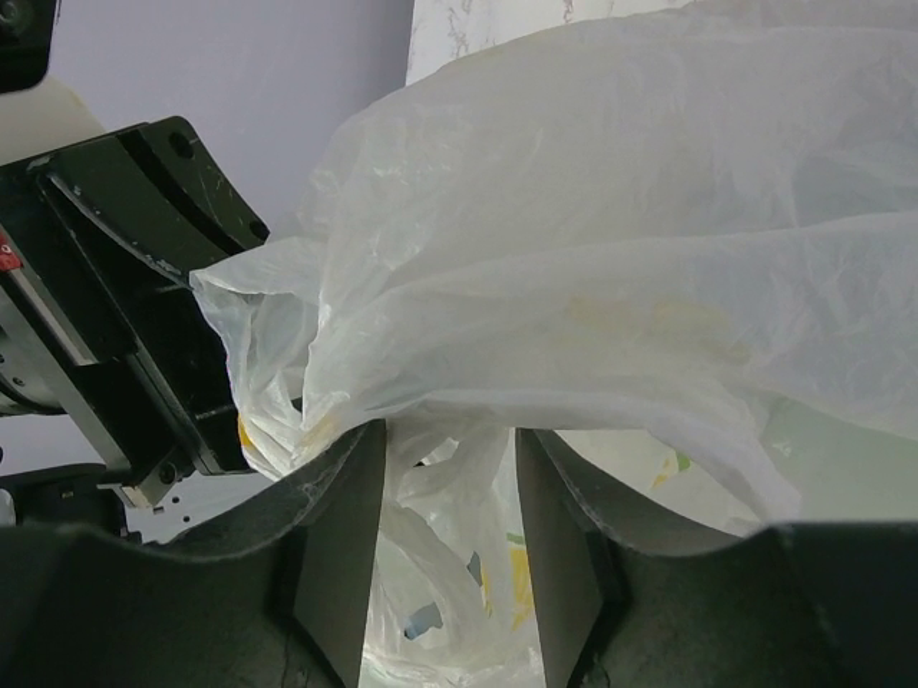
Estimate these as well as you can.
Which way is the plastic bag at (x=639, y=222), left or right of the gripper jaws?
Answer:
right
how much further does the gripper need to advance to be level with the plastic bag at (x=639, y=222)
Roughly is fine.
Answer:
4 centimetres
